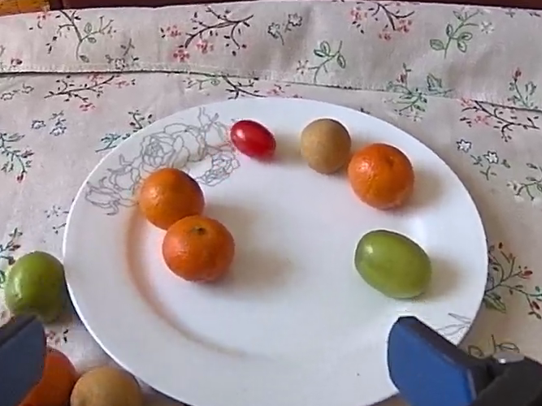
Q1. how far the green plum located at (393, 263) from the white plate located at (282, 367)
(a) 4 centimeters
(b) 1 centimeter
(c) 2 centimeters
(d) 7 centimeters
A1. (d)

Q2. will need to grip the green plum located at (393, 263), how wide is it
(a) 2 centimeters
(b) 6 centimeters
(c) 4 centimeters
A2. (c)

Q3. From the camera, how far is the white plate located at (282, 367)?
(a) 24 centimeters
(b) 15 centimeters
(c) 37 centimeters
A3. (a)

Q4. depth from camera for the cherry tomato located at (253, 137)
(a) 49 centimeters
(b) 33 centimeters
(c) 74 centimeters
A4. (b)

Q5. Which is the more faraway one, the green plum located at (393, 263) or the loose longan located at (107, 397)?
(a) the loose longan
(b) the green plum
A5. (b)

